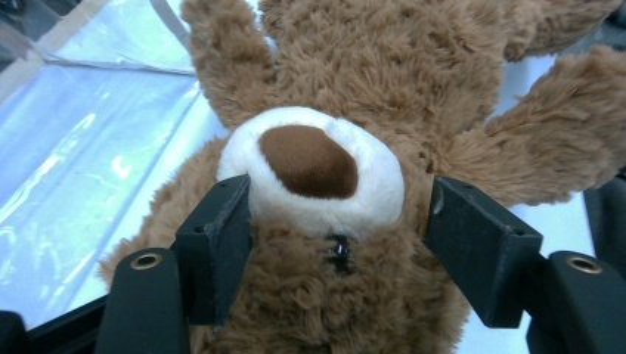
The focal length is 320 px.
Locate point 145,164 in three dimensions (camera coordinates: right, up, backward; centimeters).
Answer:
(-13.5, 1.0, -25.7)

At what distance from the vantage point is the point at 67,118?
11.63 inches

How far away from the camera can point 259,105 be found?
18.0 centimetres

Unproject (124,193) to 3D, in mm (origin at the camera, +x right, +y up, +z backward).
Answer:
(-144, -13, -244)

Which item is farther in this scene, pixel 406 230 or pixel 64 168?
pixel 64 168

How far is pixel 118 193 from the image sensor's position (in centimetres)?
24.5

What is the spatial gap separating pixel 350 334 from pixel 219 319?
4.1 centimetres

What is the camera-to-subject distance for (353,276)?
0.311 feet

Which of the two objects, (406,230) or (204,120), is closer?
(406,230)

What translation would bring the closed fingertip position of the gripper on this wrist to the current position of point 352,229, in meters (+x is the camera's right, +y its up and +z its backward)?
(0.002, -0.009, 0.014)

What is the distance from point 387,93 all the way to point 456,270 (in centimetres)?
10.1

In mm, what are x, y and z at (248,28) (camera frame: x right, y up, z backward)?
(-36, 83, -177)

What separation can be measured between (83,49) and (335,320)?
401 millimetres

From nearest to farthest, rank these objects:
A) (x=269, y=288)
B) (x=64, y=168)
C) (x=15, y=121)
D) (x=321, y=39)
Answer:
1. (x=269, y=288)
2. (x=321, y=39)
3. (x=64, y=168)
4. (x=15, y=121)

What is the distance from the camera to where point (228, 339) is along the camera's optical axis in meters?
0.09

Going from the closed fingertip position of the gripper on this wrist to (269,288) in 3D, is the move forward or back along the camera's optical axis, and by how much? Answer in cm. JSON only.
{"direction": "back", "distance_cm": 2.0}

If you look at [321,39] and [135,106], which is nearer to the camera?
[321,39]

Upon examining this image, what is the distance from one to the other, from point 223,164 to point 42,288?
0.19 m

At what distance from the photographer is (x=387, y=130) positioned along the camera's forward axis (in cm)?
15.6

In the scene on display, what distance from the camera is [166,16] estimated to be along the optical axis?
0.23 metres

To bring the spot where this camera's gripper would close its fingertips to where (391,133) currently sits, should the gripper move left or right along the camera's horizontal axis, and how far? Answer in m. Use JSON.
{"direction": "right", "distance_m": 0.028}

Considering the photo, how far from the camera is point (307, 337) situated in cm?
9.2

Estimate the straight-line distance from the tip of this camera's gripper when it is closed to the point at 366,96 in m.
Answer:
0.07

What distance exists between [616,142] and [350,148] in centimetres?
11.8

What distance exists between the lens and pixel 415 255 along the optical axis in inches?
4.04

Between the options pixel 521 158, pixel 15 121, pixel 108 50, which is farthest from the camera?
pixel 108 50

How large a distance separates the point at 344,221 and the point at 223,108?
0.12 m
